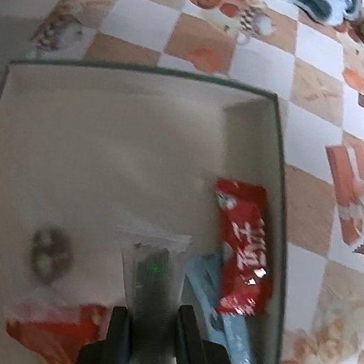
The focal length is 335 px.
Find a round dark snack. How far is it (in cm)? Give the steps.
Location: (47, 254)
Opposite edges: (51, 227), (51, 284)
Size in pixels = 284 - 227 = 57 px
Physical size ~ 4.0 cm
Depth = focal length * physical size / size in pixels = 335 * 4.0 / 57 = 23.5 cm
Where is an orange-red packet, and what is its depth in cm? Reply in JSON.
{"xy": [56, 332], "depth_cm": 19.2}
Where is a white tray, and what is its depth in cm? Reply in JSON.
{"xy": [104, 135], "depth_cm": 24.4}
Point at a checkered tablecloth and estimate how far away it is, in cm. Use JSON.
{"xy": [310, 91], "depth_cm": 28.3}
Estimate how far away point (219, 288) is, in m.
0.22
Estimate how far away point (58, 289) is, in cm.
22.4
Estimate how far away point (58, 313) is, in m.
0.20
